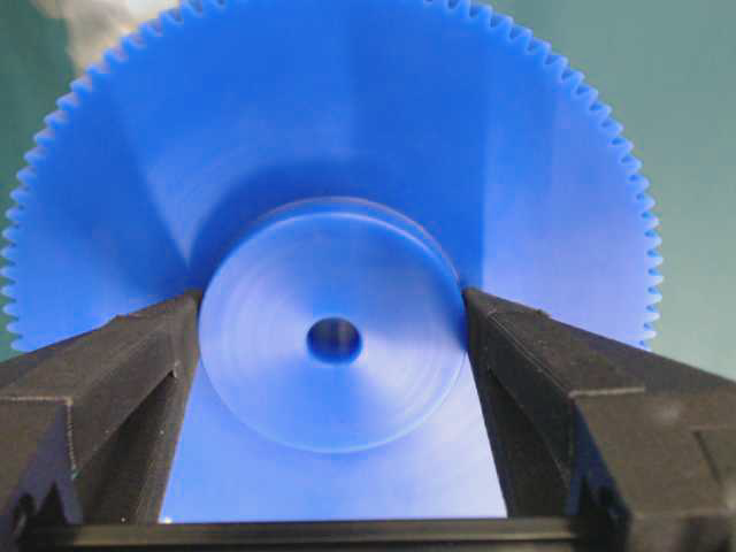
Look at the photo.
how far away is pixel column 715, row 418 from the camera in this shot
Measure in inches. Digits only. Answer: 3.5
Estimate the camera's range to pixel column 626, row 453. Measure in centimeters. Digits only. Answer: 8.7
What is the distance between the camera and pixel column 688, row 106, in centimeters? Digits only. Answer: 31.2
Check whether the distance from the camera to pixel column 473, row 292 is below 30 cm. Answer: yes
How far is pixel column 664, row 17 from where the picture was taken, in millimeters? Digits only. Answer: 303
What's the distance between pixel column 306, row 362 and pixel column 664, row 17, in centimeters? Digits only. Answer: 23.3
